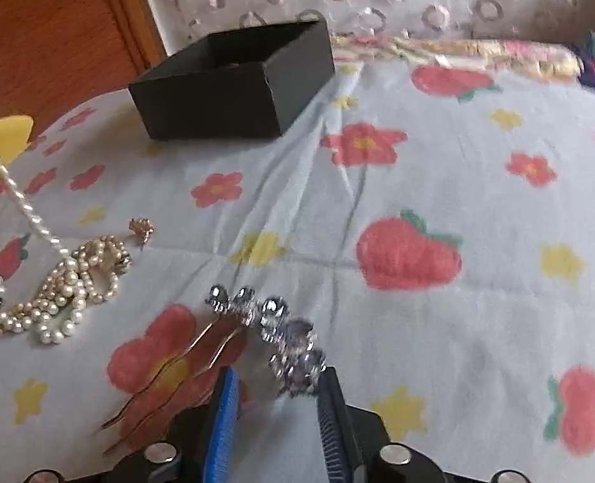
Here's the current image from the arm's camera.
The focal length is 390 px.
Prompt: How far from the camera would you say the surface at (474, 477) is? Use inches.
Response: 3.9 in

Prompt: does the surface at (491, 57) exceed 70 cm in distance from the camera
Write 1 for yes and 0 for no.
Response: 1

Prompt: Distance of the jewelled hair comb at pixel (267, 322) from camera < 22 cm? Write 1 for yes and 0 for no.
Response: 1

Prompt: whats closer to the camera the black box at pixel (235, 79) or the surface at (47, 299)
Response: The surface at (47, 299)

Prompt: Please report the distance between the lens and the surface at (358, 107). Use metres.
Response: 0.287 m

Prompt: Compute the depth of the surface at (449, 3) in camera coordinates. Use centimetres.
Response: 159.6 cm

